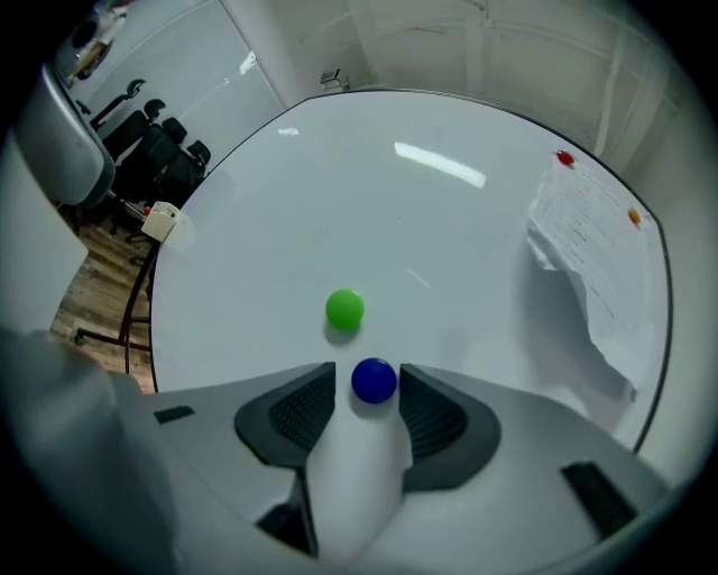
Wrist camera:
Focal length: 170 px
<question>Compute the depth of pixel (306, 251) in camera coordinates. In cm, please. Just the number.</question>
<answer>15.9</answer>
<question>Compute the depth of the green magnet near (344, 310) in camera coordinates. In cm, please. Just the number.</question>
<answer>11.9</answer>
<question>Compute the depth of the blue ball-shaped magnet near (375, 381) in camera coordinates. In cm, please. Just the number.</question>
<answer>9.2</answer>
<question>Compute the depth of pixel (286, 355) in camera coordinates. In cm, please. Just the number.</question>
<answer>12.8</answer>
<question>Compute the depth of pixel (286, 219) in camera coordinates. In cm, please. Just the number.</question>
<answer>18.5</answer>
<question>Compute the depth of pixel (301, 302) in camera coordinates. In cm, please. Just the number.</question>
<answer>14.1</answer>
